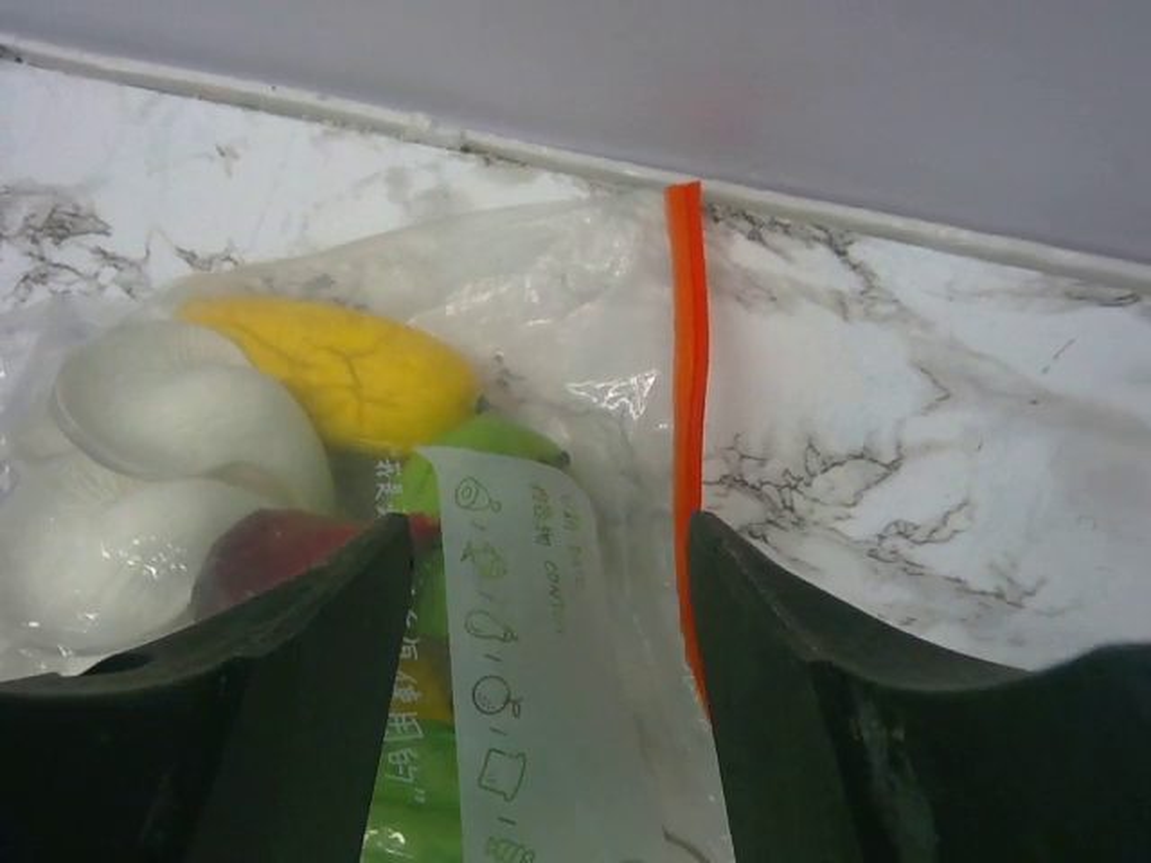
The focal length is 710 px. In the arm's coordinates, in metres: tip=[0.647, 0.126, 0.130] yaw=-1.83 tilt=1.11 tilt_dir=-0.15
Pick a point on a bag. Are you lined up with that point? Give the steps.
Bag: pixel (464, 376)
Where the gripper would land if lowered straight down: (608, 549)
Gap right in the picture ~ -0.049 m
Gap up in the picture ~ 0.058 m
Picture right, in the arm's axes = (cos(yaw), sin(yaw)) = (cos(-1.83), sin(-1.83)) = (-0.256, -0.967)
Picture up, in the arm's axes = (-sin(yaw), cos(yaw)) = (0.967, -0.256)
Move = gap right * picture right + gap up * picture up = -0.049 * (-0.256, -0.967) + 0.058 * (0.967, -0.256) = (0.069, 0.033) m
New position = tip + move = (0.647, 0.126) + (0.069, 0.033) = (0.716, 0.159) m
Length of the move = sqrt(0.069**2 + 0.033**2) = 0.076 m
Lined up (within 0.02 m)? 0.076 >= 0.02, so no
